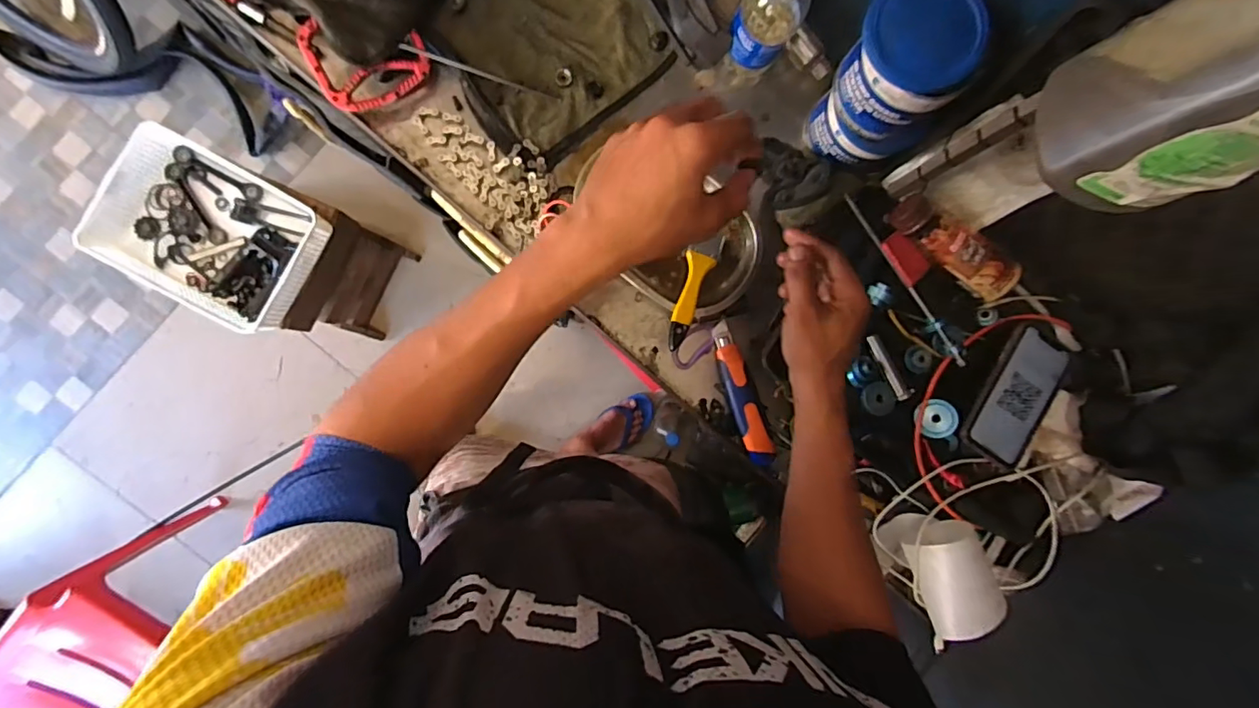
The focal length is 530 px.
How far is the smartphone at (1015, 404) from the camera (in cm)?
57.4
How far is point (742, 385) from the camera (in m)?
0.60
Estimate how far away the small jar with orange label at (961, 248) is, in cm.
58.0
